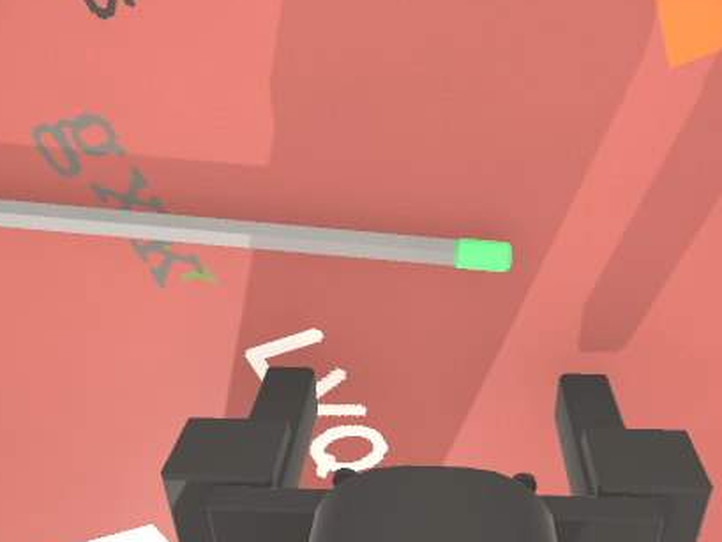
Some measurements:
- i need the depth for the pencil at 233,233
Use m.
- 0.154 m
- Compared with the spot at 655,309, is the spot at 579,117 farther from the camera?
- No
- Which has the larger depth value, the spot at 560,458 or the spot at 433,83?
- The spot at 560,458
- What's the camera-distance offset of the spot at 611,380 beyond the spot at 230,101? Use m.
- 0.030 m
